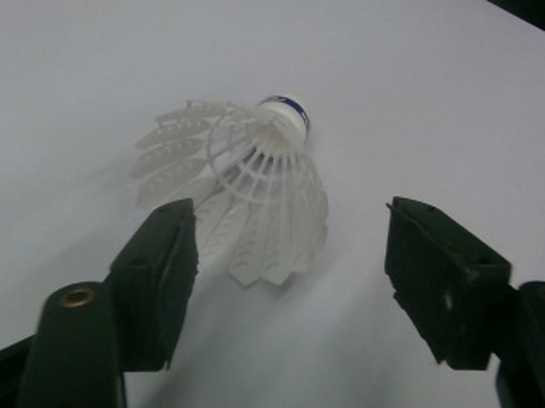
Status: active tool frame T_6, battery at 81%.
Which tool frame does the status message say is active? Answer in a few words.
Tool frame T_6

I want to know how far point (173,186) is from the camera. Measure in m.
0.138 metres

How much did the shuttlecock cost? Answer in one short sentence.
I can't tell its price from the photo.

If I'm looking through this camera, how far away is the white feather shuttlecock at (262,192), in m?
0.155 metres

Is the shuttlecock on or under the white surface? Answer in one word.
On

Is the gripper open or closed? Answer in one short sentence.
The gripper is open.

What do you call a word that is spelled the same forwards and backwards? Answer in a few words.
A palindrome

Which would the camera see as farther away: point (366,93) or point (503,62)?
point (503,62)

